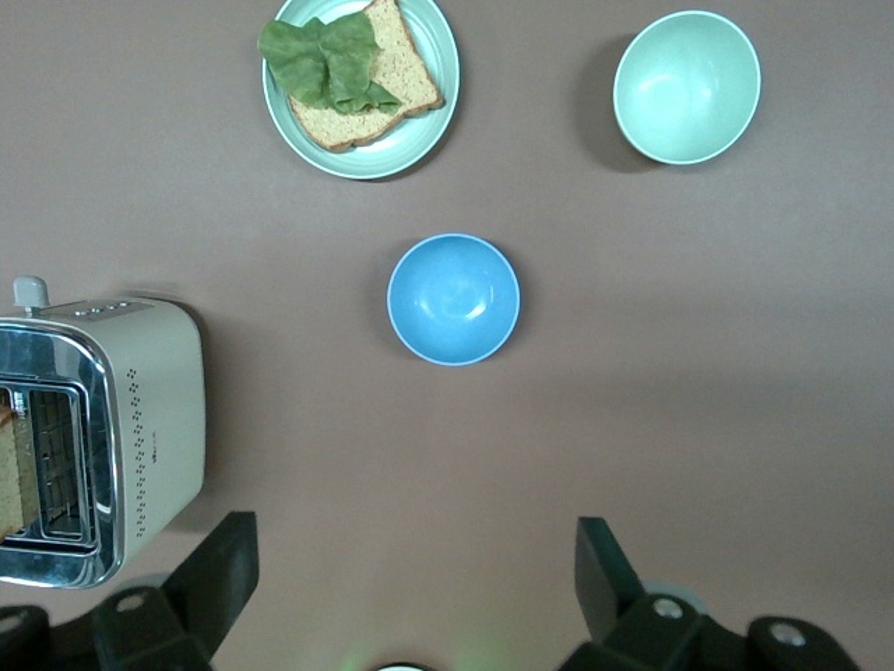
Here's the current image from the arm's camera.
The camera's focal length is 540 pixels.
[request] how far ahead of the gripper tips is the blue bowl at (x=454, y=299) along its axis
[reply] 442 mm
[request] How far should you strafe to line up with the blue bowl?
[reply] 13 mm to the right
[request] Quick one: in the hand's frame, is the blue bowl up or down from the tool line, and how far?
[reply] 70 mm up
